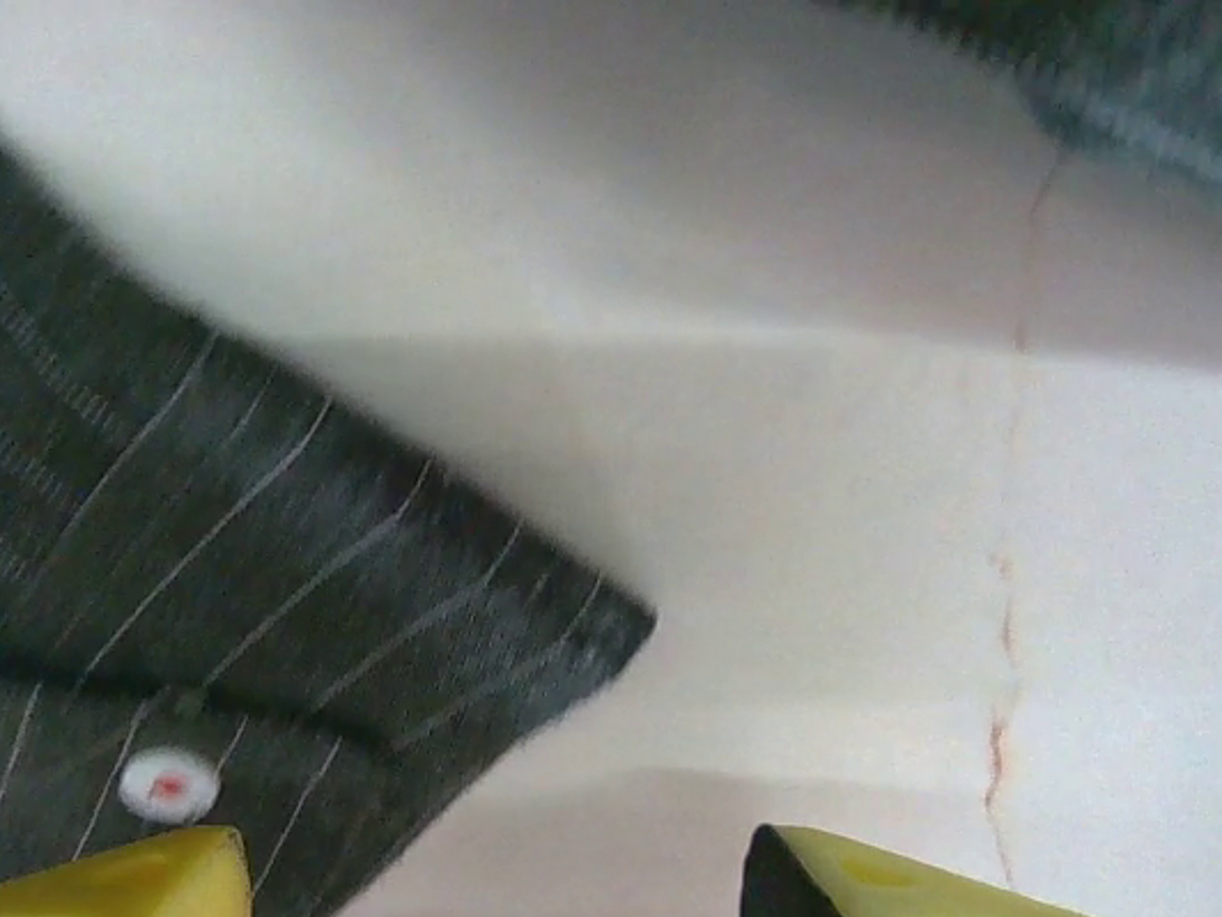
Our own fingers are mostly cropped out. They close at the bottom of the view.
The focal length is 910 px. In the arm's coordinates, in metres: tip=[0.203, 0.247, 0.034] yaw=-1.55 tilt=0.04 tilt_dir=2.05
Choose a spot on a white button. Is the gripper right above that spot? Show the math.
White button: pixel (168, 784)
Where the gripper would land: (506, 770)
Gap right in the picture ≈ -0.041 m
Gap up in the picture ≈ -0.003 m
Picture right, in the arm's axes = (cos(yaw), sin(yaw)) = (cos(-1.55), sin(-1.55)) = (0.021, -1.000)
Picture up, in the arm's axes = (-sin(yaw), cos(yaw)) = (1.000, 0.021)
Move = gap right × picture right + gap up × picture up = -0.041 × (0.021, -1.000) + (-0.003) × (1.000, 0.021) = (-0.004, 0.041) m
New position = tip + move = (0.203, 0.247) + (-0.004, 0.041) = (0.199, 0.288) m
Length of the move = √((-0.004)² + 0.041²) = 0.041 m
Lined up (within 0.02 m)? 0.041 ≥ 0.02, so no
